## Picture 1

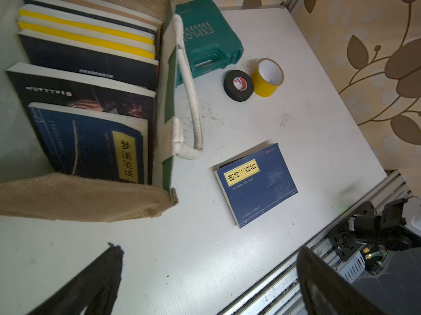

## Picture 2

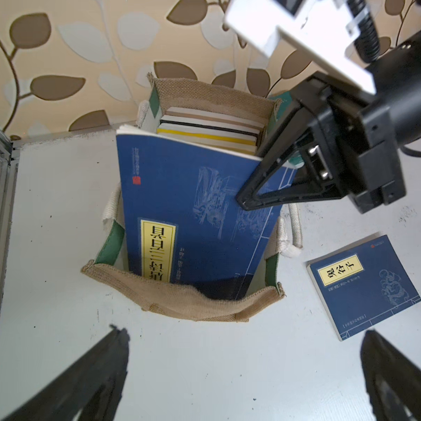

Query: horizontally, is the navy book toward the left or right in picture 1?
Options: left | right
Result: left
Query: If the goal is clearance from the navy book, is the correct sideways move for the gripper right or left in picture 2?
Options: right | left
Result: left
